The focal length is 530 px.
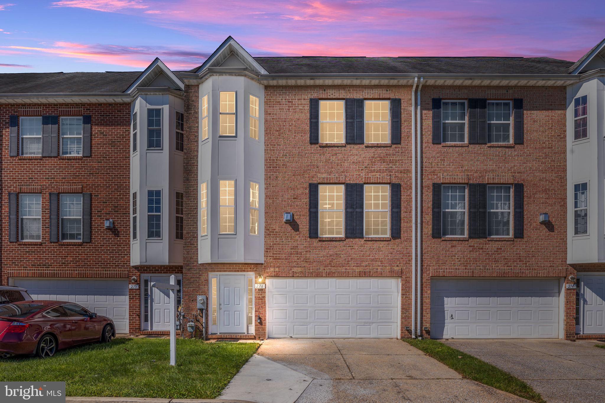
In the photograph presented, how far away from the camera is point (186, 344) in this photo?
14711 millimetres

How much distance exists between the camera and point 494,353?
1440 centimetres

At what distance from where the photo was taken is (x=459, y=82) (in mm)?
17328

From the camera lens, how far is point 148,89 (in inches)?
706

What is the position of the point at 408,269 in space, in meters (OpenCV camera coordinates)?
(3.44, 2.22, 17.31)

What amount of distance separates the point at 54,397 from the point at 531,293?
14680mm

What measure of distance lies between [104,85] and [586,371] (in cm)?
1764

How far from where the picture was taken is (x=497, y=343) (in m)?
16.5

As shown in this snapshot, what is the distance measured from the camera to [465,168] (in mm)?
17531

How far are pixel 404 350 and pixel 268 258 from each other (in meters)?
5.18

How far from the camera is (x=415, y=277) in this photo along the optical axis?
56.7ft

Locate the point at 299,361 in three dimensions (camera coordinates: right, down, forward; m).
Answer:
(-0.08, 3.89, 12.94)

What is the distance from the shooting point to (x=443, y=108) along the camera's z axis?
58.3 feet

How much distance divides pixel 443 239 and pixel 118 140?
11709mm

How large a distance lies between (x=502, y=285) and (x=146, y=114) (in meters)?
13.2

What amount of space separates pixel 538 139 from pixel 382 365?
9713 mm

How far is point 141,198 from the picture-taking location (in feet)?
59.0

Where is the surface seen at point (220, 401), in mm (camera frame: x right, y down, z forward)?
(-1382, 3380, 8992)
